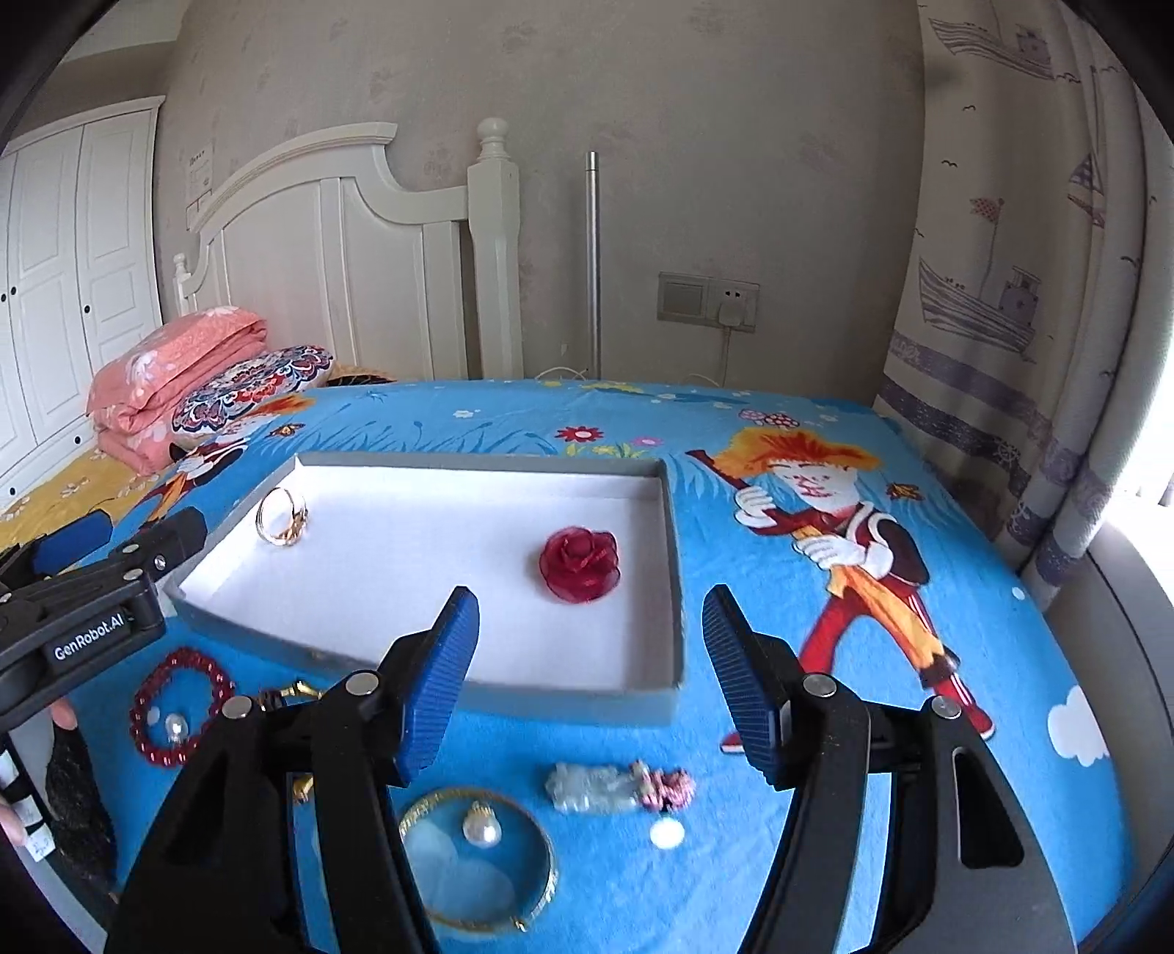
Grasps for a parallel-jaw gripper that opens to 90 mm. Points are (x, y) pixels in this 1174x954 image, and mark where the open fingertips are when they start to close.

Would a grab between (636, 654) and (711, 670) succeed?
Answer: Yes

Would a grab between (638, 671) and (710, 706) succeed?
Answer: Yes

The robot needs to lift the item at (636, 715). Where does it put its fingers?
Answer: [[637, 648], [712, 695]]

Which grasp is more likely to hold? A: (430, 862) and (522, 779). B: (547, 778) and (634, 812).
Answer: A

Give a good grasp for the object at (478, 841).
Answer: [[444, 852], [521, 801]]

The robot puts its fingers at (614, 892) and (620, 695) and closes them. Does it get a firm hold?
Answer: No

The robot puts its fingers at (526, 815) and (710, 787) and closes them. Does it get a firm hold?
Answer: Yes

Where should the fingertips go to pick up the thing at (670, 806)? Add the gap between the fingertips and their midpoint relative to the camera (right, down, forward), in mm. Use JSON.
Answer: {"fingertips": [[514, 791], [720, 788]], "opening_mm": 79, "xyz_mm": [11, 117, 142]}

